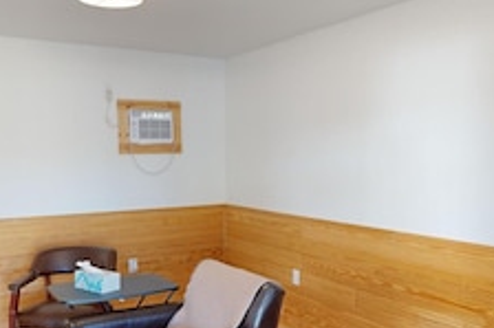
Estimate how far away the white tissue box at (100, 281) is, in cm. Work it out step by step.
Opposite edges: (74, 275), (120, 286)
Real span ≈ 29.1 cm
Span in pixels = √((120 - 74)² + (286 - 275)²) = 47 px
Focal length ≈ 530 px
Distance = focal length · real span / span in pixels = 530 · 29.1 / 47 = 328.1 cm
